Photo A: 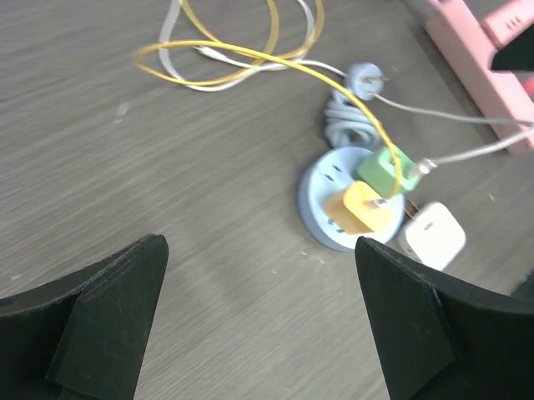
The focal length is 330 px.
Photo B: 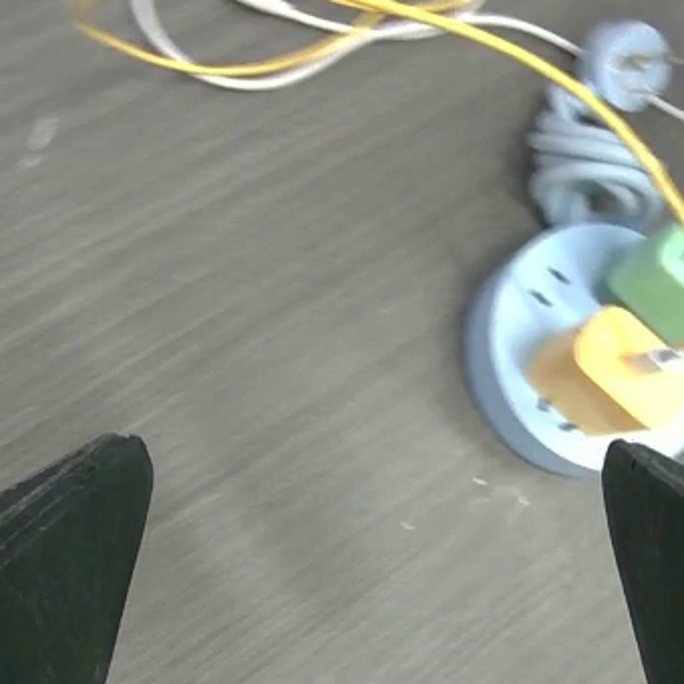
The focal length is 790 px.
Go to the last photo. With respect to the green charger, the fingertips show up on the left side of the frame.
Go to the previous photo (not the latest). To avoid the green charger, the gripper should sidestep left.
